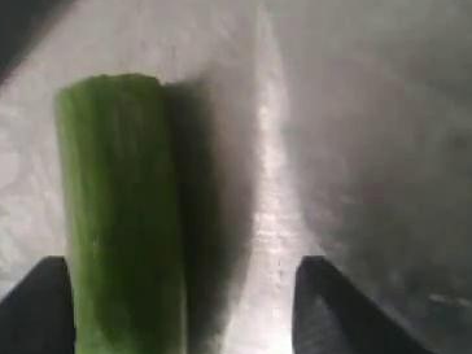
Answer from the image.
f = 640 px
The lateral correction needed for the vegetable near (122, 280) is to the left.
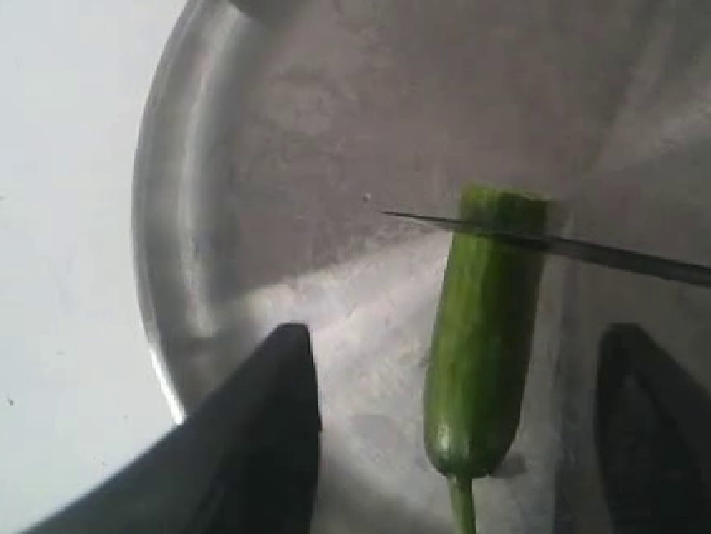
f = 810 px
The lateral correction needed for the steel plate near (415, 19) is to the left.
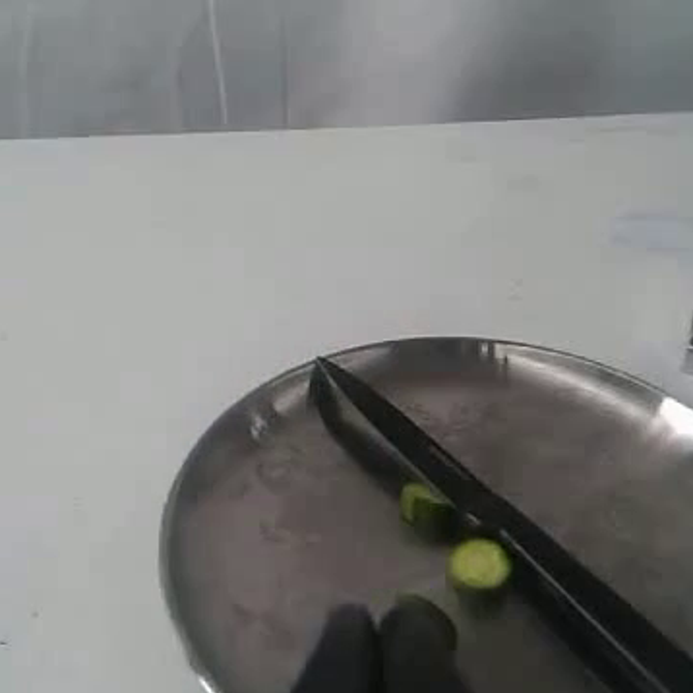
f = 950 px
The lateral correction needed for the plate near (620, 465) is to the right.
